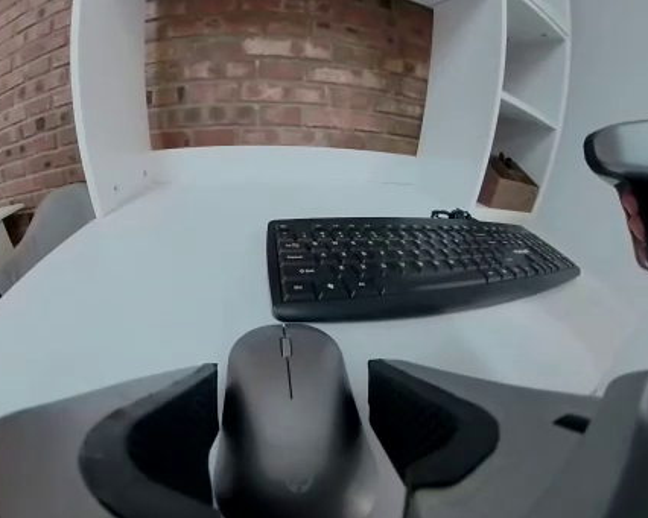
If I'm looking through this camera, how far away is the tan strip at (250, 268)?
Not in frame
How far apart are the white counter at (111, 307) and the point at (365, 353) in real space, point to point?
19.5 cm
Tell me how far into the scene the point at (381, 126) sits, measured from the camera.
61.3 cm
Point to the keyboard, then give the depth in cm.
(416, 265), 20.3 cm
